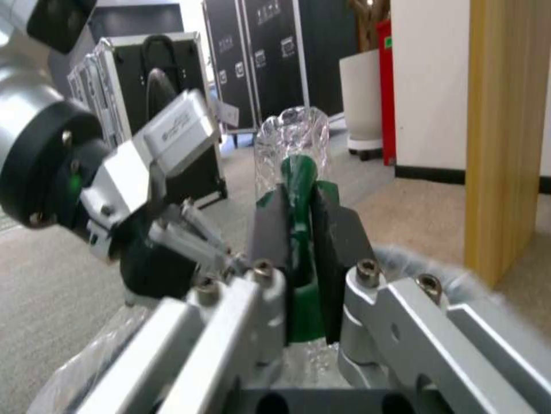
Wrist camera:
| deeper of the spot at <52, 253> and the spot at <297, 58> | The spot at <297, 58> |
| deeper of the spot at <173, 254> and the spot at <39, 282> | The spot at <39, 282> |
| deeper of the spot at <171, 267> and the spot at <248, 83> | The spot at <248, 83> |
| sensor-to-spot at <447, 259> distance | 0.8 m |
